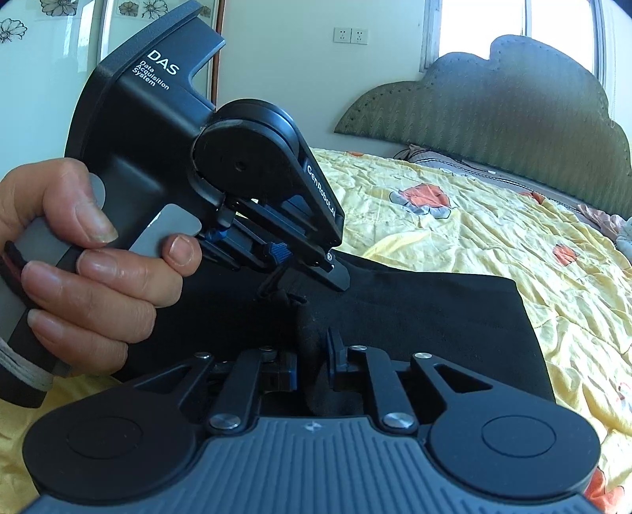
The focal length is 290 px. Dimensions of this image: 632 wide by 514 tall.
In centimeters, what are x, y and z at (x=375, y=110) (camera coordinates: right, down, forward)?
(30.0, -75.7, 129.0)

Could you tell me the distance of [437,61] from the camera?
3.545ft

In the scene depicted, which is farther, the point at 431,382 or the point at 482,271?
the point at 482,271

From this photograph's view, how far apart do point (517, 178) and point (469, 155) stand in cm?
27.7

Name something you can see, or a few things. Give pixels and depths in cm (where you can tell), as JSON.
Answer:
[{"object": "bright window", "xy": [481, 23]}, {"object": "green padded headboard", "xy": [493, 103], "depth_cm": 108.5}]

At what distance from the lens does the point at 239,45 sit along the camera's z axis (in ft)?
4.259

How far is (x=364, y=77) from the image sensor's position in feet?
4.110

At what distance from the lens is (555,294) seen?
0.256m

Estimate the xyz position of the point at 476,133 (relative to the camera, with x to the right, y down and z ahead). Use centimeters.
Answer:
(79.9, -64.3, 118.5)

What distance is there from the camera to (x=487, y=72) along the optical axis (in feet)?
3.351

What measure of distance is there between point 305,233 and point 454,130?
4.654 feet

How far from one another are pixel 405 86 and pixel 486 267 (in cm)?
126.8

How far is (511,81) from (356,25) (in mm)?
827

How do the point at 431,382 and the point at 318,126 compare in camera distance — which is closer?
the point at 431,382

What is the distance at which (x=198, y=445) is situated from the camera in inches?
1.88

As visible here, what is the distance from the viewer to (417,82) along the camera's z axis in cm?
116.2

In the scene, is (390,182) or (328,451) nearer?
(328,451)

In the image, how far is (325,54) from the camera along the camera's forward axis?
1240 mm
